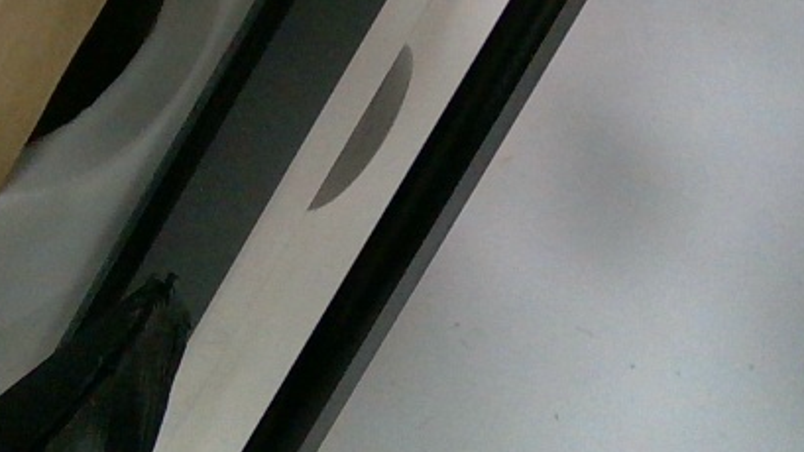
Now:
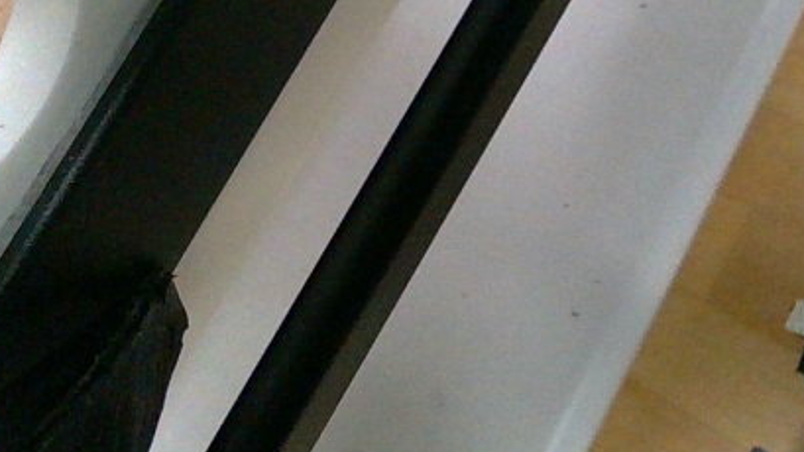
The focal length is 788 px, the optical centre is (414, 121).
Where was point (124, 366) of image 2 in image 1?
on the gripper
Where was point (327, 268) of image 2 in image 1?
on the gripper
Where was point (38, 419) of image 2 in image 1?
on the gripper
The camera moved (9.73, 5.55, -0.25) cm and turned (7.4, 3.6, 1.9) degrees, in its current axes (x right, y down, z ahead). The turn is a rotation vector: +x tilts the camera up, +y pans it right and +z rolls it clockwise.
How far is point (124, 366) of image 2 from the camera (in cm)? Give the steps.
Same point in image 1: it moves with the camera, so can't triangulate
Depth: about 8.5 cm
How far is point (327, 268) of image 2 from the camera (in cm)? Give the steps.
Same point in image 1: it moves with the camera, so can't triangulate
Depth: about 9.1 cm
